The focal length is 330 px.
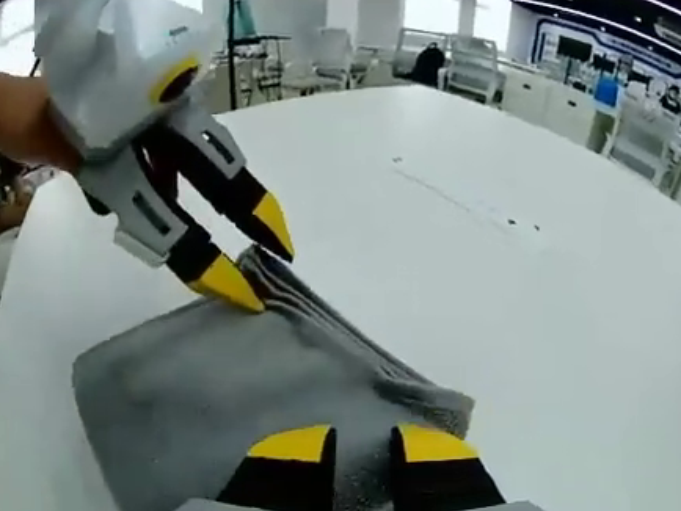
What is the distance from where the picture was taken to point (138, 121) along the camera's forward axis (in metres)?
0.115

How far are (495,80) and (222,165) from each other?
2.789 m

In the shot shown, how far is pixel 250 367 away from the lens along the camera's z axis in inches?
6.23

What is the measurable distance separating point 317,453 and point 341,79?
3.390m

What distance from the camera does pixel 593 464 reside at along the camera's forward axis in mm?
139

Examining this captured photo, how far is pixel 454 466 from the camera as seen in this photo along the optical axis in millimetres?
75

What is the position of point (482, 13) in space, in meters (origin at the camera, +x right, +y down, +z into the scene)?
(2.676, -4.837, 4.799)

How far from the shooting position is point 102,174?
12.9 cm

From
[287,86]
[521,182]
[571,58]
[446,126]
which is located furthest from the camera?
[571,58]

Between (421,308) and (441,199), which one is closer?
(421,308)

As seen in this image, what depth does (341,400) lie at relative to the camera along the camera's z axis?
0.141 meters

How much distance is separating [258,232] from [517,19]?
793.1 centimetres

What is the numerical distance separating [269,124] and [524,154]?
0.508 metres

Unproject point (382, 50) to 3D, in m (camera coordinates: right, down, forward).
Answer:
(0.428, -2.263, 3.146)

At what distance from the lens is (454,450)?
0.083m

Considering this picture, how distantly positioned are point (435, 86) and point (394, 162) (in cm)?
228.2

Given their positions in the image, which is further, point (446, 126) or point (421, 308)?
point (446, 126)

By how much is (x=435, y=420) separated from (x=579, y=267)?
0.288 m

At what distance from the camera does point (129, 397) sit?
0.422ft

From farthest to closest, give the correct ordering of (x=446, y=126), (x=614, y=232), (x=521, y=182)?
(x=446, y=126)
(x=521, y=182)
(x=614, y=232)

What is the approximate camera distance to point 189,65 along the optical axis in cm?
10.7

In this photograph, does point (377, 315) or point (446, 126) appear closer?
point (377, 315)

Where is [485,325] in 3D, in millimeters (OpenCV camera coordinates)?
(114, 54, 239)
